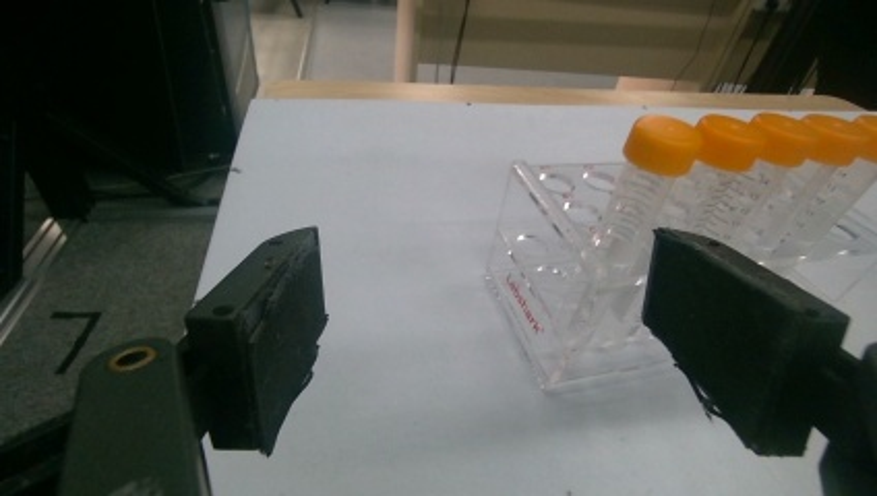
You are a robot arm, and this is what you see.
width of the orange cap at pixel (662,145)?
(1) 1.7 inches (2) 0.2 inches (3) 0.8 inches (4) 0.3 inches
(3)
